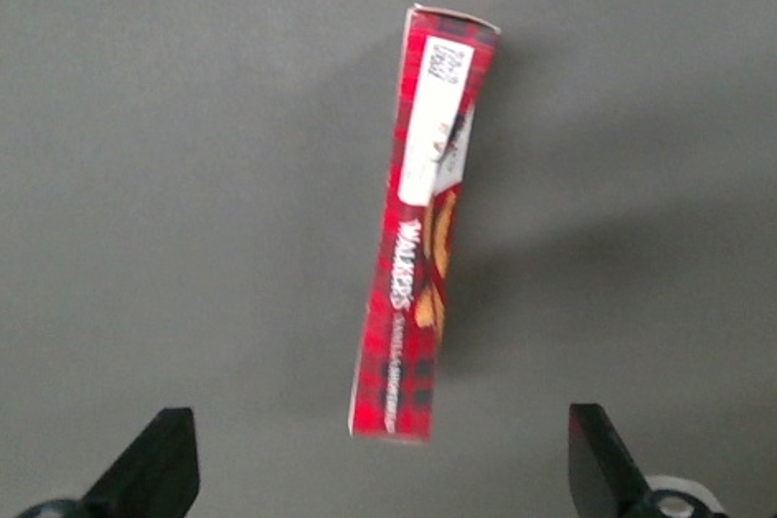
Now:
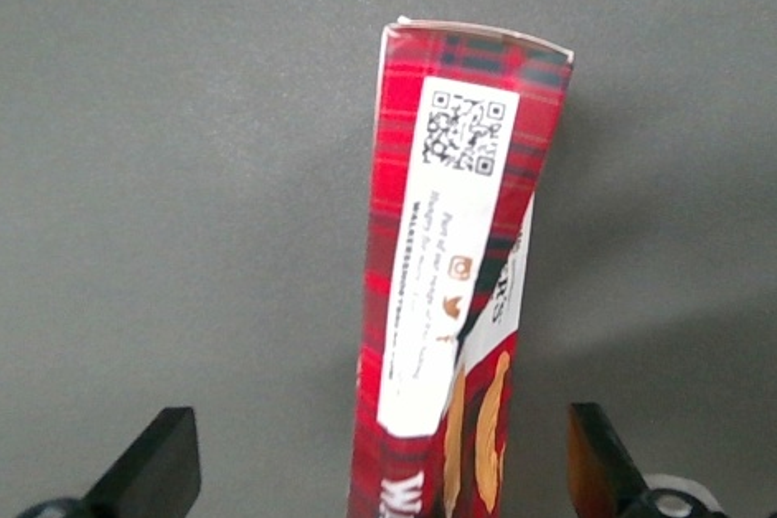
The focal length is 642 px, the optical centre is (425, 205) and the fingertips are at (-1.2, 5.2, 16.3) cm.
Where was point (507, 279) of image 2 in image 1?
[458, 147]
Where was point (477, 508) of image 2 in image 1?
[437, 274]
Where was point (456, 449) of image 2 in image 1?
[430, 231]
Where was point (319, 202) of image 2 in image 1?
[340, 97]
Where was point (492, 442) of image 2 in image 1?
[443, 243]
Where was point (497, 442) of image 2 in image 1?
[446, 246]
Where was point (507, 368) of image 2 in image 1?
[454, 203]
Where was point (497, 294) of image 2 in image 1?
[453, 156]
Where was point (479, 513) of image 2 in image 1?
[438, 278]
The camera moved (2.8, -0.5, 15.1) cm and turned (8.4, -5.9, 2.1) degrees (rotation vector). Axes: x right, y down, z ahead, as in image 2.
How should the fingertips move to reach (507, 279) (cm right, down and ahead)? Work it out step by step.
Match in image 1: (458, 147)
Lens distortion: small
Without the rotation = (458, 147) rotated by (-8.4, 5.9, -2.1) degrees = (524, 239)
Disparity in y = 239 − 279 = -40 px
Pixels from centre = 239 − 205 = 34 px
Depth = (focal length × move down − pixels from centre × move ahead) / disparity = (642 × (-0.5) − 34 × 15.1) / (-40) = (-321 − 513.4) / (-40) = -834.4 / (-40) = 20.9 cm
Right of the camera = (x − centre x) × depth / focal length = (507 − 425) × 20.9 / 642 = 2.7 cm
Down from the camera = (y − centre y) × depth / focal length = (279 − 205) × 20.9 / 642 = 2.4 cm
Offset = (right, down, depth) − fingertips = (2.7, 2.4, 20.9) − (-1.2, 5.2, 16.3) = (3.9, -2.8, 4.6) cm
If I closed now, would that point be between the fingertips? no
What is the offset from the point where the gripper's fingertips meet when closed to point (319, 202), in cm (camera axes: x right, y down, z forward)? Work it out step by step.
Match in image 1: (340, 97)
Lens distortion: small
Without the rotation = (340, 97) rotated by (-8.4, 5.9, -2.1) degrees = (405, 195)
Disparity in x = 405 − 319 = 86 px
Pixels from centre = 405 − 425 = -20 px
Depth = (focal length × move right − pixels from centre × move ahead) / disparity = (642 × 2.8 − (-20) × 15.1) / 86 = (1797.6 − (-302)) / 86 = 2099.6 / 86 = 24.4 cm
Right of the camera = (x − centre x) × depth / focal length = (319 − 425) × 24.4 / 642 = -4.0 cm
Down from the camera = (y − centre y) × depth / focal length = (202 − 205) × 24.4 / 642 = -0.1 cm
Offset = (right, down, depth) − fingertips = (-4.0, -0.1, 24.4) − (-1.2, 5.2, 16.3) = (-2.8, -5.3, 8.1) cm
If I closed now, would that point be between the fingertips? no
